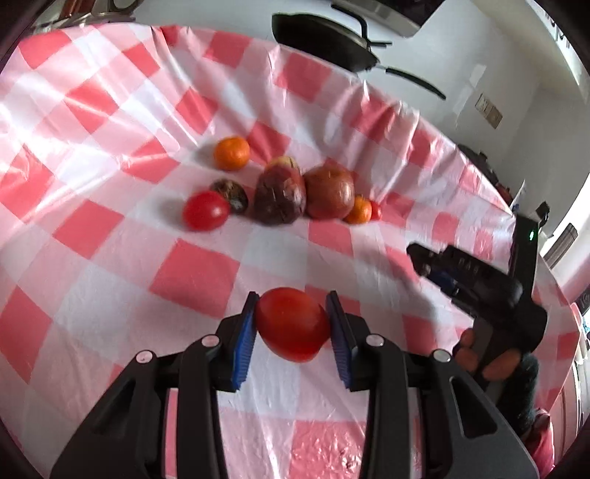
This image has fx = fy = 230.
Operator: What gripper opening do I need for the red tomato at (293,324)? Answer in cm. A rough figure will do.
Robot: Looks like 4 centimeters.
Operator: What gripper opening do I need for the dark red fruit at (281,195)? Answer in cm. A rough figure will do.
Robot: Looks like 5 centimeters.
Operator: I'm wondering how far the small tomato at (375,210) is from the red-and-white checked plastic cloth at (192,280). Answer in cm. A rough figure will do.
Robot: The distance is about 26 centimeters.
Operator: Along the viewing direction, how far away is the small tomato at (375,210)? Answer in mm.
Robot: The small tomato at (375,210) sits about 305 millimeters away.
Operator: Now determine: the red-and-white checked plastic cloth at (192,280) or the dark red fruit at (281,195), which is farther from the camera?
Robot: The dark red fruit, I'd say.
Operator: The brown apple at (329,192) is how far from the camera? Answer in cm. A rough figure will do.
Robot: The camera is 23 centimeters from the brown apple at (329,192).
